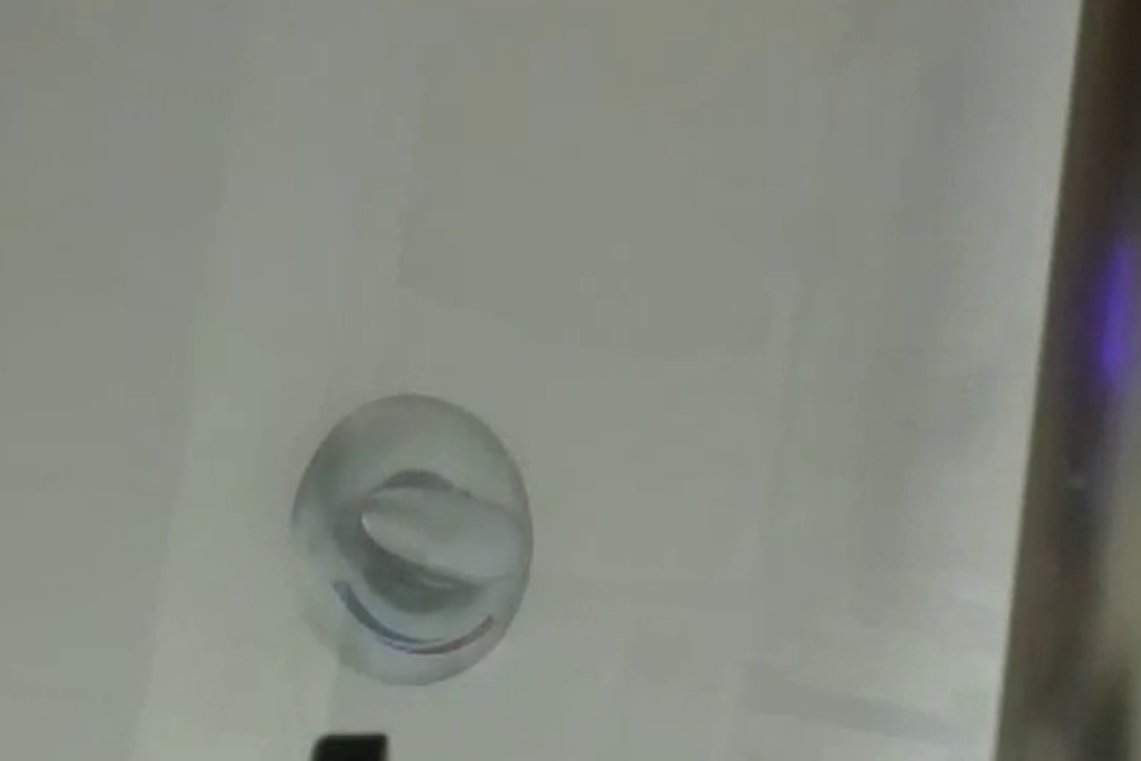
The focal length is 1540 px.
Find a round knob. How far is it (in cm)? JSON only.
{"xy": [415, 537], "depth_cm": 90.5}
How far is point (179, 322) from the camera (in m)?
0.805
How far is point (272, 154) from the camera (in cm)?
80.9
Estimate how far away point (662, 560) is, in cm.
96.8
